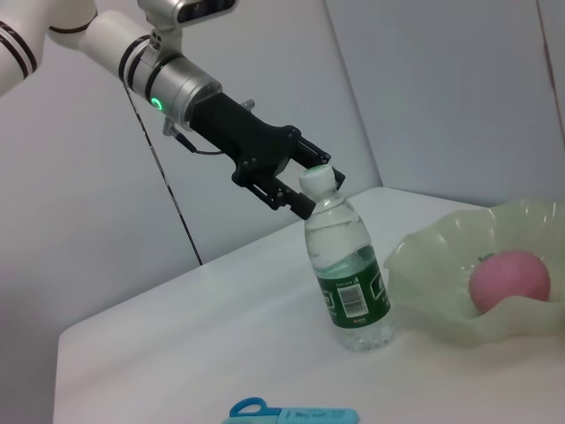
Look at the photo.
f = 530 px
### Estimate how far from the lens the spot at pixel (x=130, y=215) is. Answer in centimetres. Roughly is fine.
That's 87 centimetres.

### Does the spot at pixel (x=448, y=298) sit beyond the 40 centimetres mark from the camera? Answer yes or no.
Yes.

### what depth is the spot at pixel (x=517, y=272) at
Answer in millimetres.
That's 456 millimetres.

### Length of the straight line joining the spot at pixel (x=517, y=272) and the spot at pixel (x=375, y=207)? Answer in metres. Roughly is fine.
The distance is about 0.45 metres.

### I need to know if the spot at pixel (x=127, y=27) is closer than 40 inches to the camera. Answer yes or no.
Yes.

